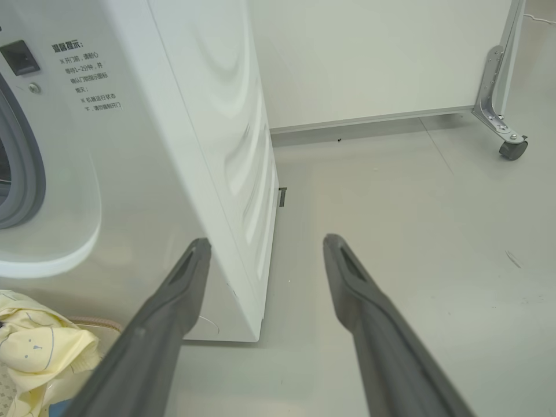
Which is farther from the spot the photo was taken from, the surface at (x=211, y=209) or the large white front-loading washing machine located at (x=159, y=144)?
the surface at (x=211, y=209)

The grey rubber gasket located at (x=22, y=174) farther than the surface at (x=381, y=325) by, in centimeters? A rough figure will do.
21 cm

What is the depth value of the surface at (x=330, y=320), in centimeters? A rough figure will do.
51 cm

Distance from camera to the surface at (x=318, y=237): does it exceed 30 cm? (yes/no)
yes

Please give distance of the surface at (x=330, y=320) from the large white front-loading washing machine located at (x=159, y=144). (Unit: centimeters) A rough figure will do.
42 cm

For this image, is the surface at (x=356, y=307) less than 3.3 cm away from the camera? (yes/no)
no

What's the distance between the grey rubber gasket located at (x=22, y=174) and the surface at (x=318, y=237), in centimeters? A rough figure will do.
53 cm

